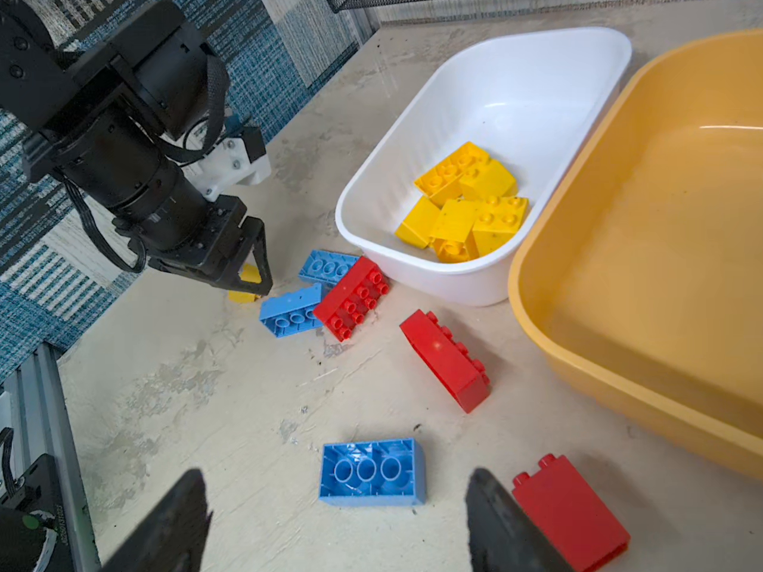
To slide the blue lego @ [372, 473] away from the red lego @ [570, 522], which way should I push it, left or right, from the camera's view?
Left
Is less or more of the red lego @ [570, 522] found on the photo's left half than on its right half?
Less
